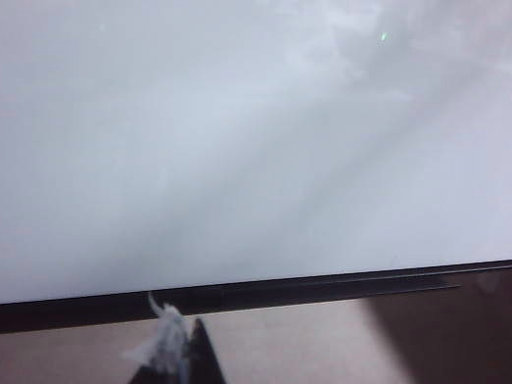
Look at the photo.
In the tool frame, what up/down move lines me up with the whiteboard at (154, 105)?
Down 75 mm
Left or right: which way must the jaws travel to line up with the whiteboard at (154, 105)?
Left
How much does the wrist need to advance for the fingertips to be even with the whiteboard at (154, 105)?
311 mm
